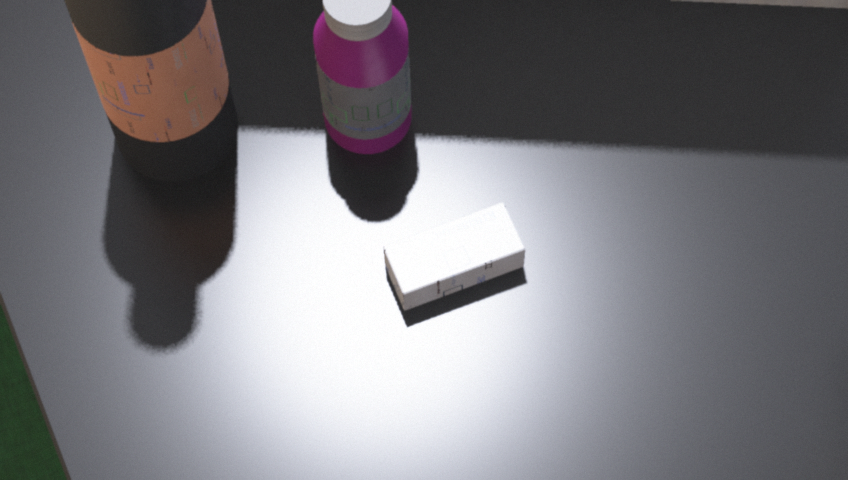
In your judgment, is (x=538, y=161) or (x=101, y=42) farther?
(x=538, y=161)

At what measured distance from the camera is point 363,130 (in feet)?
2.688

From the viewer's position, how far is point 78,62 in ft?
2.840

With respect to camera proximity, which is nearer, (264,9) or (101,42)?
(101,42)

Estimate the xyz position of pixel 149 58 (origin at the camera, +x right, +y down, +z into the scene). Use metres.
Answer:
(-0.116, -0.077, 0.735)

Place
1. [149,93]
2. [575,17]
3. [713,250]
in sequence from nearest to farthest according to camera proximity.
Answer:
[149,93]
[713,250]
[575,17]

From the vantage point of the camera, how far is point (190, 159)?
0.820m

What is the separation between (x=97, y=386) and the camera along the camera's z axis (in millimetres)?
791

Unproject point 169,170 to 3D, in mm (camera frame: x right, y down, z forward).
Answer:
(-121, -33, 826)

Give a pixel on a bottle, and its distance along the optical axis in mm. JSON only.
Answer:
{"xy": [363, 73], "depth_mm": 773}

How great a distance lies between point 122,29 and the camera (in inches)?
28.07

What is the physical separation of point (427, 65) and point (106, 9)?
0.204 m

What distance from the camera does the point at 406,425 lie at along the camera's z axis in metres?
0.781

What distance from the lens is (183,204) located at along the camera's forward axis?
0.831m

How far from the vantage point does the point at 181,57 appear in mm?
745

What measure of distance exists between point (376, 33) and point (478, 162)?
0.348ft

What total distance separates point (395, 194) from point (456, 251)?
5.3cm

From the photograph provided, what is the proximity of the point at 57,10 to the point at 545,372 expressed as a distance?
1.024 feet
